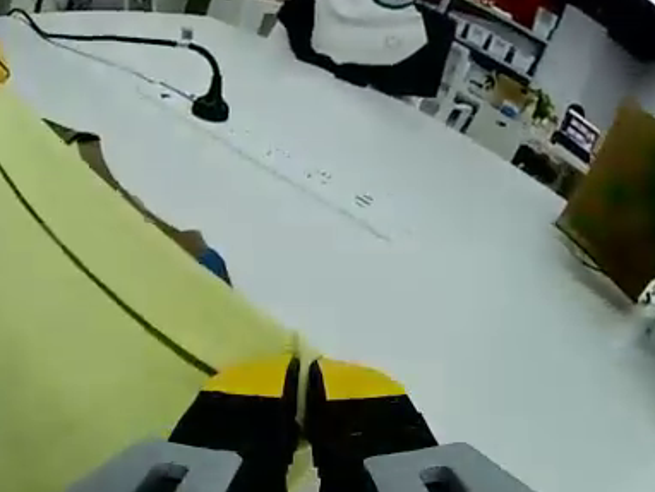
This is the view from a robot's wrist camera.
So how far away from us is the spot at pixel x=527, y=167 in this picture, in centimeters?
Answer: Somewhere near 303.4 cm.
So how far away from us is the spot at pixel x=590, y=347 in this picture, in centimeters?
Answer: Somewhere near 27.0 cm.
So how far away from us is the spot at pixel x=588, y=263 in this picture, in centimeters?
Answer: Somewhere near 45.1 cm.
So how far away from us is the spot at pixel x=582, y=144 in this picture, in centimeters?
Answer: Somewhere near 232.6 cm.
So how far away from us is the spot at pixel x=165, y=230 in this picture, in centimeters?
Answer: Somewhere near 17.8 cm.
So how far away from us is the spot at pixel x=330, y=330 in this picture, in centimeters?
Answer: Somewhere near 18.3 cm.
